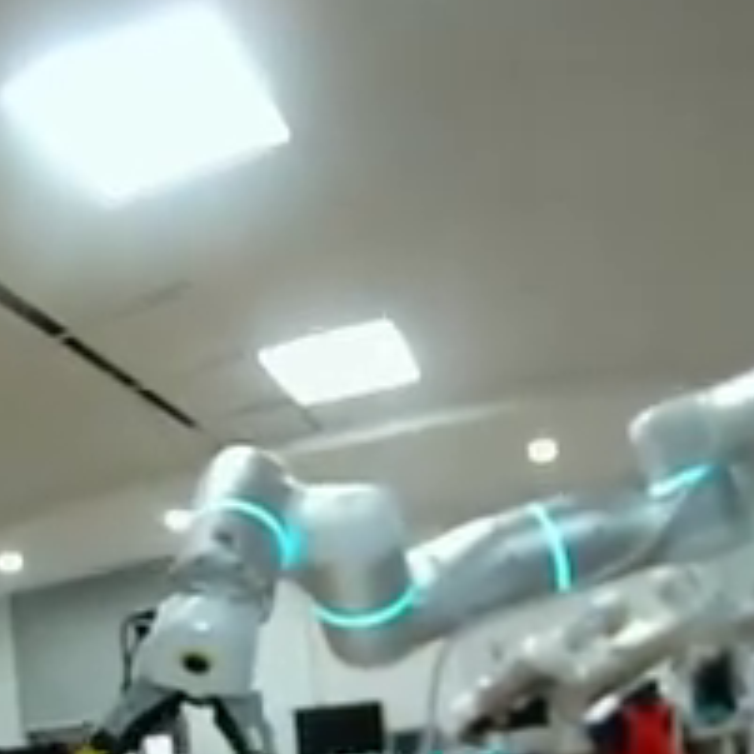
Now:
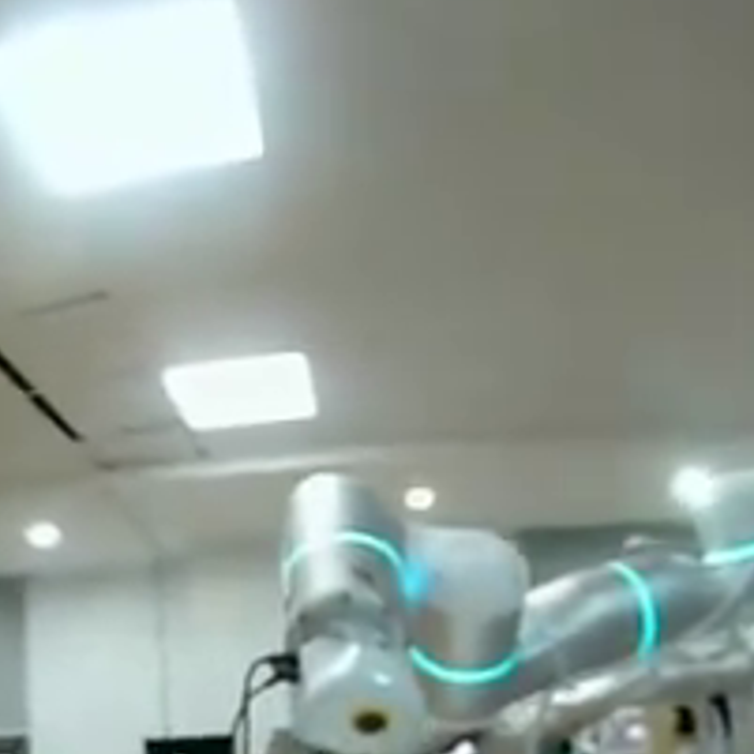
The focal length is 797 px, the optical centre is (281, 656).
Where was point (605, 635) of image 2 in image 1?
[511, 576]
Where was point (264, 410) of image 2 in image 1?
[369, 379]
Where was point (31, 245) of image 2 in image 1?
[98, 252]
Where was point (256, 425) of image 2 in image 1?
[364, 394]
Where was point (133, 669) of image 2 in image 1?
[283, 641]
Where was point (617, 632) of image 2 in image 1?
[525, 572]
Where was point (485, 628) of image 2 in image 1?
[366, 576]
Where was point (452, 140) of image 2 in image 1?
[473, 95]
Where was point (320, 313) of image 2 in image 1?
[386, 279]
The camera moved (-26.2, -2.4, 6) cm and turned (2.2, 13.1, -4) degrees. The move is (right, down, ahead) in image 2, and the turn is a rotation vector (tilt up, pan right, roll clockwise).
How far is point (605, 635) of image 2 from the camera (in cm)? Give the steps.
Same point in image 1: (511, 576)
Lens distortion: too large to triangulate
Depth ~ 73.6 cm
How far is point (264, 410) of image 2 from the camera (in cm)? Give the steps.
Same point in image 1: (369, 379)
Lens distortion: too large to triangulate
Depth ~ 355.7 cm
